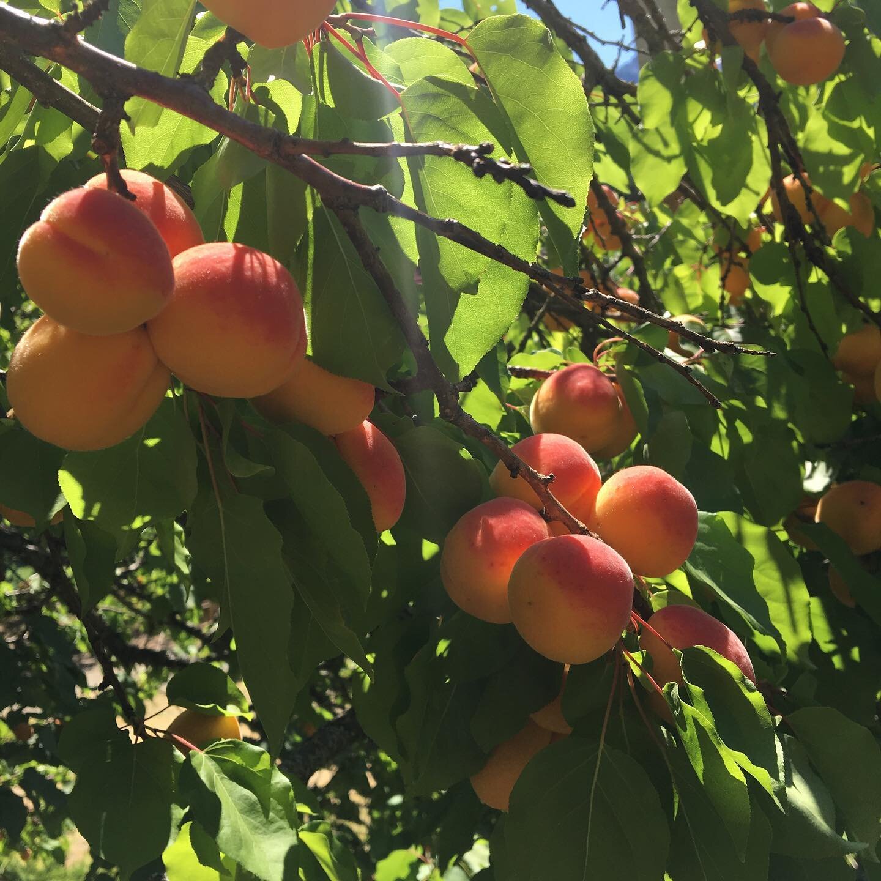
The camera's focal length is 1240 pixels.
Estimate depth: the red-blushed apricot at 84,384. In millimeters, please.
Looks like 327 mm.
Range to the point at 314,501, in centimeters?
37.4 cm from the camera.
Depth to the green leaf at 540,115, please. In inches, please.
I'd estimate 15.8 in.
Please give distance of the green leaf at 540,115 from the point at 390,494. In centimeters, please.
They're about 13.3 cm apart.
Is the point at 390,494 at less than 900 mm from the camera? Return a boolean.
true
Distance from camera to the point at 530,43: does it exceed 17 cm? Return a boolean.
true
